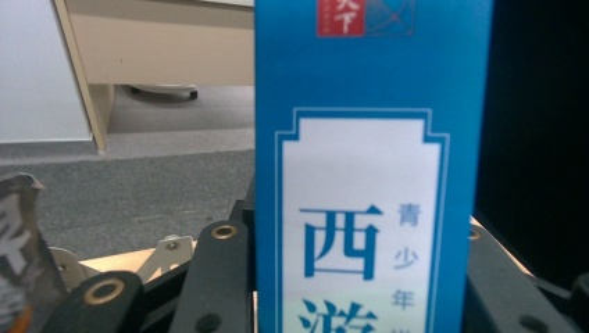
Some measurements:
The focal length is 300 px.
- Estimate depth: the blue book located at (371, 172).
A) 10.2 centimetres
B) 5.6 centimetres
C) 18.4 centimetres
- B)
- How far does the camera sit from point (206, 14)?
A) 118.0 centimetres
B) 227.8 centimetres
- A)
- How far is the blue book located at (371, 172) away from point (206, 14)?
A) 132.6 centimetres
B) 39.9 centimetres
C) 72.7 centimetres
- A)
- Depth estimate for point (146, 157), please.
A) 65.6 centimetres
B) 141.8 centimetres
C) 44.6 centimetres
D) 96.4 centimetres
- B)
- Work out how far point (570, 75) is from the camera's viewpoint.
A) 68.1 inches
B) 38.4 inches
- B)
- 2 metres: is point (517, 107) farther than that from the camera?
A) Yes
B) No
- B)
